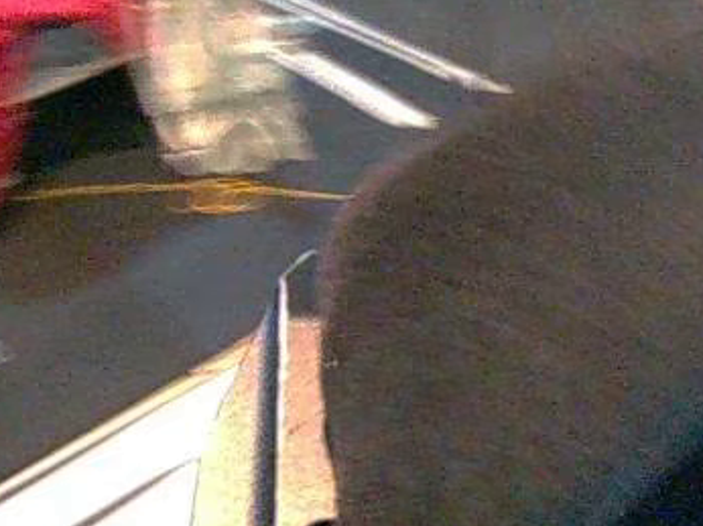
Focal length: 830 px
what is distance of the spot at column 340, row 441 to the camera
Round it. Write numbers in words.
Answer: Seven centimetres
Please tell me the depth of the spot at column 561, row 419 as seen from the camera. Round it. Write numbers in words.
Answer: Six centimetres
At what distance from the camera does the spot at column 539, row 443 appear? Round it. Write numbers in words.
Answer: Six centimetres
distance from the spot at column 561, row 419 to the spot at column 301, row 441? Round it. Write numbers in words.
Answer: Two centimetres
